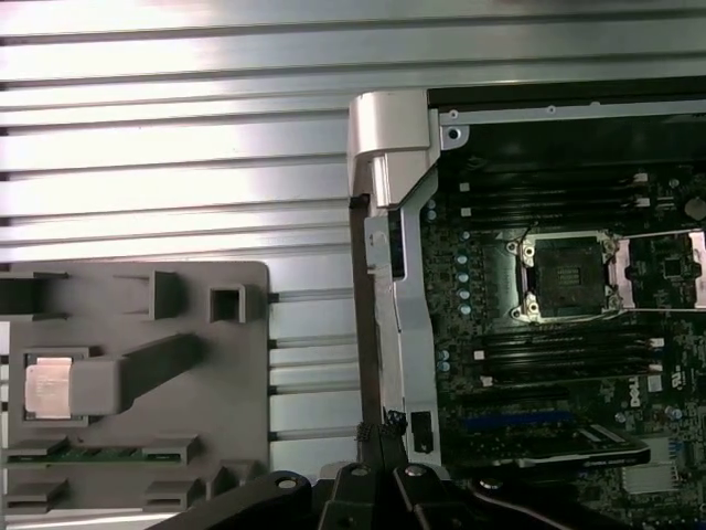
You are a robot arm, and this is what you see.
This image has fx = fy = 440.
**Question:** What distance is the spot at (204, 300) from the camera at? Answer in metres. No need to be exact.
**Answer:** 0.37 m or so.

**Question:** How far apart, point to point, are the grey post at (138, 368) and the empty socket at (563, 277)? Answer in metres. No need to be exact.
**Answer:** ~0.33 m

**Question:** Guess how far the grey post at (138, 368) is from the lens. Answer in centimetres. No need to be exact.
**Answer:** 26 cm.

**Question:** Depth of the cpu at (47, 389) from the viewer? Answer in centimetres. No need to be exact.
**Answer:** Roughly 35 cm.

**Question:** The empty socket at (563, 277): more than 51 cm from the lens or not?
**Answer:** no

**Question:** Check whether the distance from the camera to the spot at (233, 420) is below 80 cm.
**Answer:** yes

